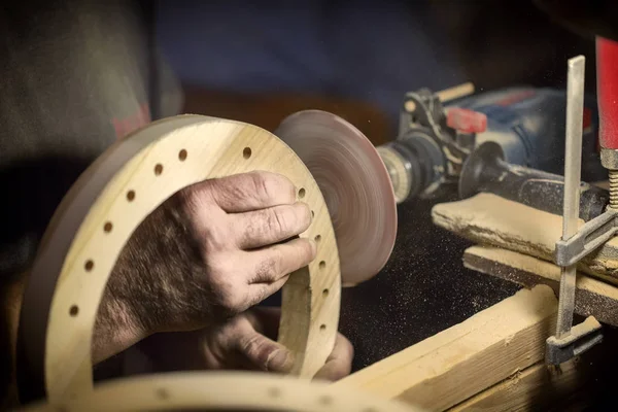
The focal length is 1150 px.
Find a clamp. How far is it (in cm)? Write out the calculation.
Pixel: (571, 204)
Edges: (568, 358), (602, 40)
Apparent span = √((602 − 568)² + (358 − 40)²) = 320 px
Real span ≈ 25.7 cm
Distance = focal length × real span / apparent span = 1150 × 25.7 / 320 = 92.4 cm
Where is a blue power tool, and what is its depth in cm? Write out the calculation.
Pixel: (502, 143)
Edges: (378, 147), (598, 153)
Apparent span = √((598 − 378)² + (153 − 147)²) = 220 px
Real span ≈ 20.7 cm
Distance = focal length × real span / apparent span = 1150 × 20.7 / 220 = 108.2 cm
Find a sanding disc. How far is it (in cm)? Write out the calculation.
Pixel: (347, 189)
Edges: (314, 110), (380, 269)
Apparent span = √((380 − 314)² + (269 − 110)²) = 172 px
Real span ≈ 13.9 cm
Distance = focal length × real span / apparent span = 1150 × 13.9 / 172 = 92.9 cm
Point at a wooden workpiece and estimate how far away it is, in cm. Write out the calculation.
Pixel: (129, 205)
Edges: (27, 288), (320, 193)
Apparent span = √((320 − 27)² + (288 − 193)²) = 308 px
Real span ≈ 19.8 cm
Distance = focal length × real span / apparent span = 1150 × 19.8 / 308 = 73.9 cm
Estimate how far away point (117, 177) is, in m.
0.727
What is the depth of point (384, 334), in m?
0.959
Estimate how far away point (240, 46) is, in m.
0.967
